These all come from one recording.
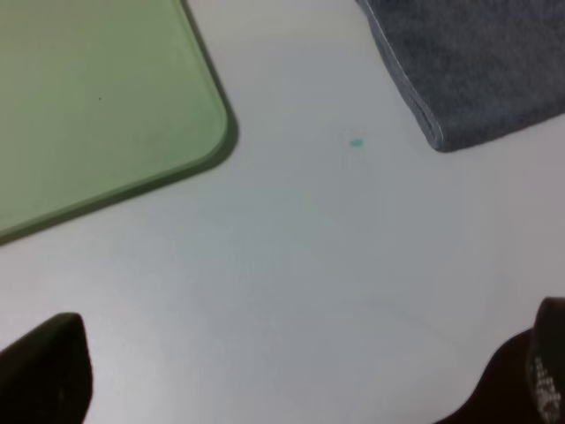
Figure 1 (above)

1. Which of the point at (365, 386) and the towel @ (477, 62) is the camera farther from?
The towel @ (477, 62).
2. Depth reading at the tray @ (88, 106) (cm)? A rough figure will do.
Around 39 cm.
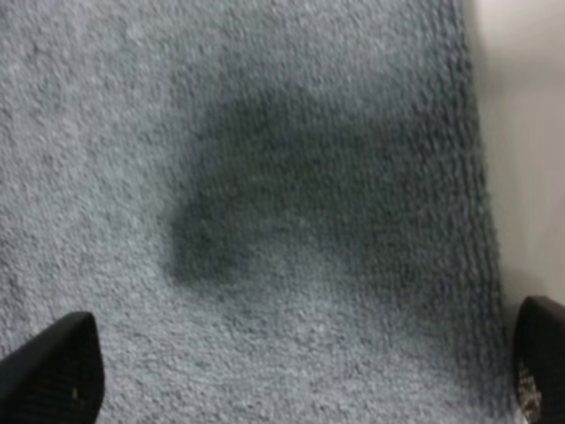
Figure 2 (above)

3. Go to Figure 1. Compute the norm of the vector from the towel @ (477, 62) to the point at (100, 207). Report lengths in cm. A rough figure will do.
Around 27 cm.
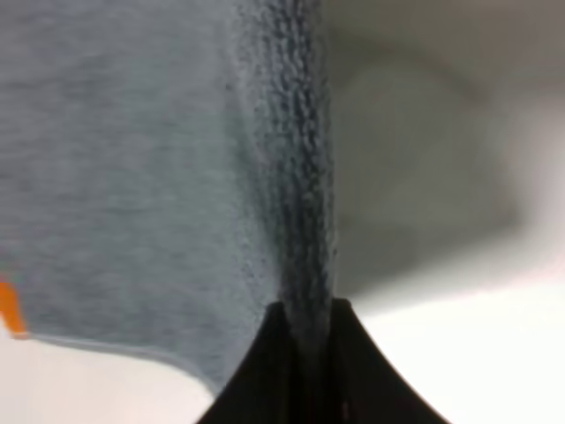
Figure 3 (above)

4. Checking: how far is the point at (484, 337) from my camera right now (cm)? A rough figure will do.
Around 18 cm.
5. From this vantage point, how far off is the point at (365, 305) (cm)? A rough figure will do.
Around 20 cm.
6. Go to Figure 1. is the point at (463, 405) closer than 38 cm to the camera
Yes.
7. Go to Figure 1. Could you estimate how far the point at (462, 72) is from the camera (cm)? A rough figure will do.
Around 36 cm.
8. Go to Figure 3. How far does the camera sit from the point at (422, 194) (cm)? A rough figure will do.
Around 18 cm.
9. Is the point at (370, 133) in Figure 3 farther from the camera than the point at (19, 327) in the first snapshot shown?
No.
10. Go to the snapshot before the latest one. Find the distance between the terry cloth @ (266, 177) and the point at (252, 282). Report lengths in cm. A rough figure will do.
Around 2 cm.
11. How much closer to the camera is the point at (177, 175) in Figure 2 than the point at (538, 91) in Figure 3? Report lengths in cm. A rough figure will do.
5 cm.
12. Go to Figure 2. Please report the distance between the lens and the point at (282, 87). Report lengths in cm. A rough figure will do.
Around 10 cm.
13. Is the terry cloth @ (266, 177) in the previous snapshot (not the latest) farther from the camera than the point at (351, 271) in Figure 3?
No.
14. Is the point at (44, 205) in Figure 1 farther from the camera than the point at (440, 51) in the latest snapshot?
Yes.
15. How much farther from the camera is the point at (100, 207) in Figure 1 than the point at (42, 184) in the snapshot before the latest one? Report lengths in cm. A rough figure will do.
24 cm.
